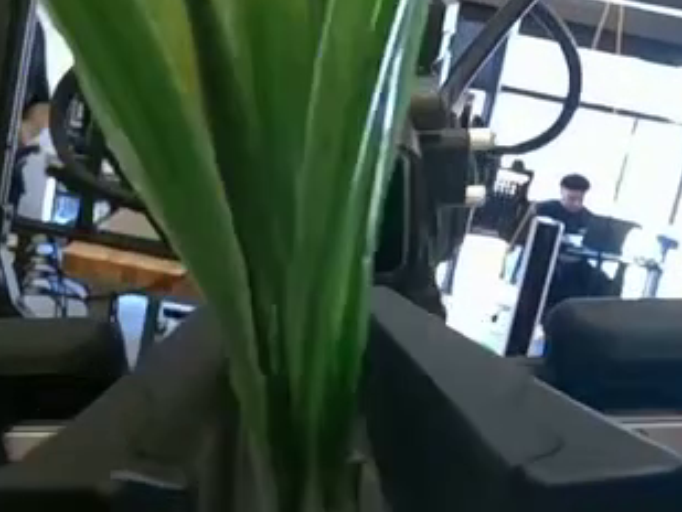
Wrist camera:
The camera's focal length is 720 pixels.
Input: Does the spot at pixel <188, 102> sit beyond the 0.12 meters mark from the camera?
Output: No.
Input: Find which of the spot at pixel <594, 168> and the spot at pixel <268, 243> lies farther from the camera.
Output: spot at pixel <594, 168>
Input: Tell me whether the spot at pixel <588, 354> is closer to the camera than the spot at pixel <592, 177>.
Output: Yes.
